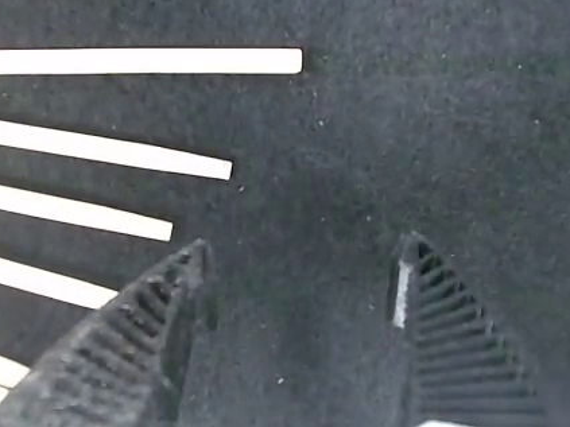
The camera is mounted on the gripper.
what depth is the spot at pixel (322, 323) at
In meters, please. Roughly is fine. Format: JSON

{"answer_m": 0.16}

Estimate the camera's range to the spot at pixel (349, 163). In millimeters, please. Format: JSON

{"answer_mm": 155}

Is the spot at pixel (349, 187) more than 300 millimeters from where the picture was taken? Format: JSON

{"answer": false}

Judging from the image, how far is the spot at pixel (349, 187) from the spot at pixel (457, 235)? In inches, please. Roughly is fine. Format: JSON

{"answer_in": 1}

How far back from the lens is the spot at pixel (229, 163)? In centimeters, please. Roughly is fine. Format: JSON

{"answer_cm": 15}

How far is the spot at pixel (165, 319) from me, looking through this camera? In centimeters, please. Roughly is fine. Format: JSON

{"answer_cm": 11}

